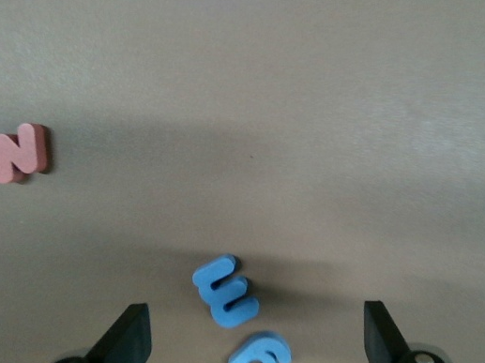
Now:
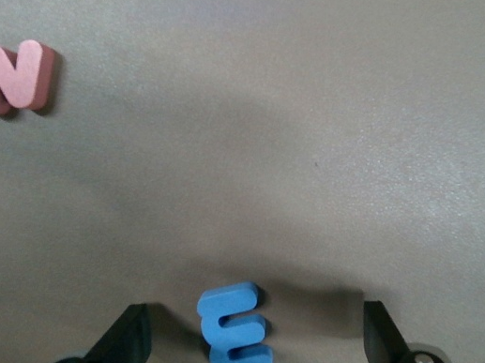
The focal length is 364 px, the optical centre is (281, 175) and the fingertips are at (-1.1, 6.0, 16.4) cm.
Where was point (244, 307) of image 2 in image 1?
[226, 272]
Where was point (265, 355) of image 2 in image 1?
[252, 302]
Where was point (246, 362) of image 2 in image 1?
[238, 311]
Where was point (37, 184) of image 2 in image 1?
[56, 223]
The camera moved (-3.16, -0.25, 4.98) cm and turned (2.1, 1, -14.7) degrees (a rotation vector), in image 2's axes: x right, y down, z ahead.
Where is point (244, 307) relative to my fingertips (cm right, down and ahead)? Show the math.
In image 1: (226, 272)
Lens distortion: small
Corrected for the turn = (226, 272) rotated by (-2.1, -1, 14.7) degrees = (194, 268)
Disparity in x = 194 - 244 = -50 px
Pixels from centre = 194 - 281 = -87 px
Depth = (focal length * move right - pixels from centre * move ahead) / disparity = (364 * (-3.16) - (-87) * 4.98) / (-50) = (-1150.24 - (-433.26)) / (-50) = -716.98 / (-50) = 14.3 cm
Right of the camera = (x - centre x) * depth / focal length = (244 - 281) * 14.3 / 364 = -1.5 cm
Down from the camera = (y - centre y) * depth / focal length = (307 - 175) * 14.3 / 364 = 5.2 cm
From the fingertips = (right, down, depth) - fingertips = (-1.5, 5.2, 14.3) - (-1.1, 6.0, 16.4) = (-0.4, -0.8, -2.1) cm
Would the fingertips close on that exact spot? yes
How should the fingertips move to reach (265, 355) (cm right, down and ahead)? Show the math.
In image 1: (252, 302)
Lens distortion: small
Corrected for the turn = (252, 302) rotated by (-2.1, -1, 14.7) degrees = (212, 305)
Disparity in x = 212 - 265 = -53 px
Pixels from centre = 212 - 281 = -69 px
Depth = (focal length * move right - pixels from centre * move ahead) / disparity = (364 * (-3.16) - (-69) * 4.98) / (-53) = (-1150.24 - (-343.62)) / (-53) = -806.62 / (-53) = 15.2 cm
Right of the camera = (x - centre x) * depth / focal length = (265 - 281) * 15.2 / 364 = -0.7 cm
Down from the camera = (y - centre y) * depth / focal length = (355 - 175) * 15.2 / 364 = 7.5 cm
From the fingertips = (right, down, depth) - fingertips = (-0.7, 7.5, 15.2) - (-1.1, 6.0, 16.4) = (0.4, 1.5, -1.2) cm
Would the fingertips close on that exact spot? maybe
